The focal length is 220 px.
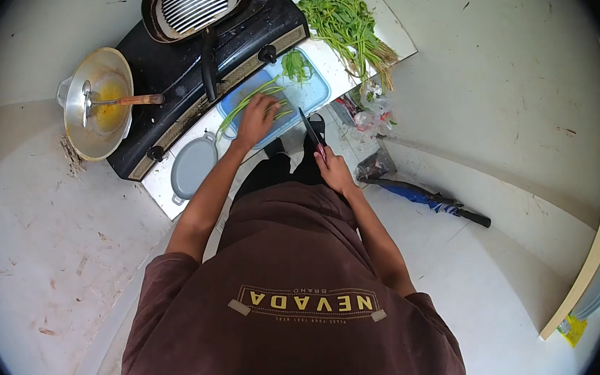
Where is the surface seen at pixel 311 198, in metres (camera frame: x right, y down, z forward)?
(0.024, 0.024, 0.489)

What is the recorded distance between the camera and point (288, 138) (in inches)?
57.86

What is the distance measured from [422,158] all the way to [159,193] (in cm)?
122.7

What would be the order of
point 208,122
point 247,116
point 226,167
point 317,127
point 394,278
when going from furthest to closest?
point 317,127
point 208,122
point 247,116
point 226,167
point 394,278

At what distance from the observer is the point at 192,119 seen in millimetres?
551

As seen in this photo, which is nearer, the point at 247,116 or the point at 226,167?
the point at 226,167

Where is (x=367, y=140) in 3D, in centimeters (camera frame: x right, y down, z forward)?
(49.7, -34.4, 155.8)

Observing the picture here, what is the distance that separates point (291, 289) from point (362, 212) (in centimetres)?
31.3

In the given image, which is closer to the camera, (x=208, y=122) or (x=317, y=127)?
(x=208, y=122)

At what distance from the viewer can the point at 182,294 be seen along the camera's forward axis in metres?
0.215

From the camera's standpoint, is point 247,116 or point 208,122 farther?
point 208,122

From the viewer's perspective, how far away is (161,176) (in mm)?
649

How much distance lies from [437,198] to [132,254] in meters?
1.245

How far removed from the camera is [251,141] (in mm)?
516

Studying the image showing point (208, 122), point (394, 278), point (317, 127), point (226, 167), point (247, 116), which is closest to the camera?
point (394, 278)

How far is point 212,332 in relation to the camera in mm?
173

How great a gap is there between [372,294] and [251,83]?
59.2cm

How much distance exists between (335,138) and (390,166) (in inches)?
19.81

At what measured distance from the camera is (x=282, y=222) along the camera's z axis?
1.262 ft

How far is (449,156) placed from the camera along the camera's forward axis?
2.691 ft

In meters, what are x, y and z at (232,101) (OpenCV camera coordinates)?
(-0.192, -0.249, 0.582)

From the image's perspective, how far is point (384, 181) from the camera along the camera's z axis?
53.26 inches

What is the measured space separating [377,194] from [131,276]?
1437 mm
